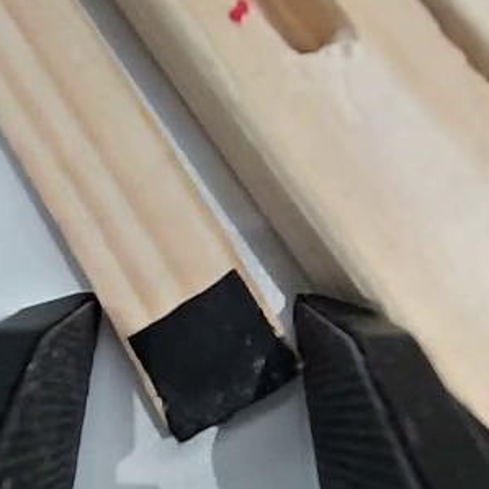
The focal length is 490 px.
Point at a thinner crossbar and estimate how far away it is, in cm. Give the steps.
Location: (71, 134)
Endpoints: (23, 168), (142, 100)
Size in the image = sqrt((142 - 23)^2 + (168 - 100)^2) = 137 px
Real size ≈ 2.9 cm
Distance = focal length * real size / size in the image = 490 * 2.9 / 137 = 10.4 cm
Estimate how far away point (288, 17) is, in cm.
10.9
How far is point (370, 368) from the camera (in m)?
0.067
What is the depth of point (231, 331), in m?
0.094
